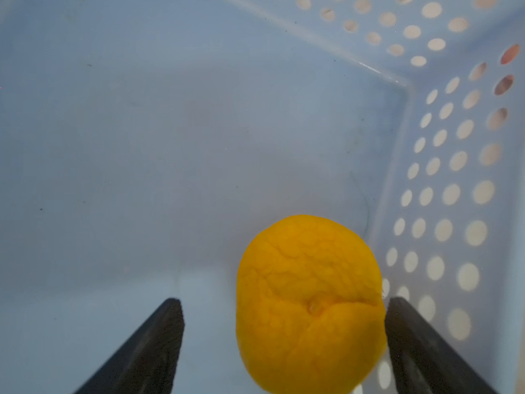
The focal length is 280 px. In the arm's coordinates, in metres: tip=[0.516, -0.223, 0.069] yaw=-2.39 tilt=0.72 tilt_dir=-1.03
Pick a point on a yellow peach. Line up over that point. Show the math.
Yellow peach: pixel (309, 311)
Spot straight below the gripper: (285, 313)
Error right in the image ≈ 0.008 m
Error up in the image ≈ 0.000 m
Image right, in the arm's axes = (cos(yaw), sin(yaw)) = (cos(-2.39), sin(-2.39)) = (-0.731, -0.683)
Image up, in the arm's axes = (-sin(yaw), cos(yaw)) = (0.683, -0.731)
Move = error right * image right + error up * image up = 0.008 * (-0.731, -0.683) + 0.000 * (0.683, -0.731) = (-0.006, -0.005) m
New position = tip + move = (0.516, -0.223) + (-0.006, -0.005) = (0.510, -0.228) m
Distance to move = sqrt((-0.006)^2 + (-0.005)^2) = 0.008 m
Already lined up (within 0.02 m)? 0.008 < 0.02, so yes
